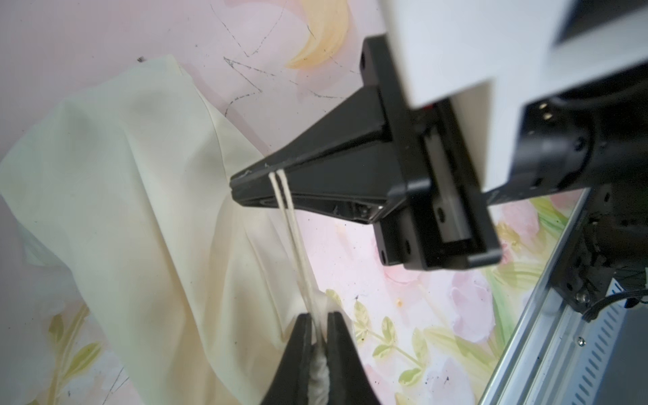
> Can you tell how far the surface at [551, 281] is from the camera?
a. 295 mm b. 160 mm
a
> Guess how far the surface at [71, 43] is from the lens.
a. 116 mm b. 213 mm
b
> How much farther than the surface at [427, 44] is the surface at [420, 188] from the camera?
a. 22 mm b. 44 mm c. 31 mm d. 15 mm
b
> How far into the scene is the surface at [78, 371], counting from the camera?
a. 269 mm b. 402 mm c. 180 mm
c
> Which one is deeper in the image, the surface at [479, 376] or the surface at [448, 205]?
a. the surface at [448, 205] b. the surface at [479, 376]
b
